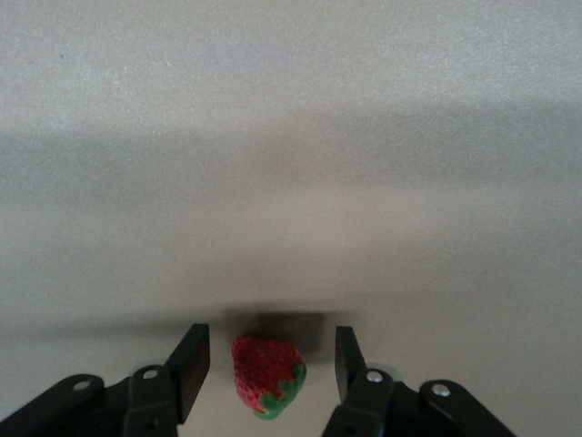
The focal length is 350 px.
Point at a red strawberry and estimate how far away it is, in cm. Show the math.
Location: (269, 368)
Edge pixels: (234, 373), (302, 385)
Apparent size = √((302 - 234)² + (385 - 373)²) = 69 px
Physical size ≈ 2.9 cm
Depth = focal length × physical size / apparent size = 350 × 2.9 / 69 = 14.7 cm
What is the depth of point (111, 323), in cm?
16.5
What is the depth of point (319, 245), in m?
0.152
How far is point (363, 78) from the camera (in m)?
0.132
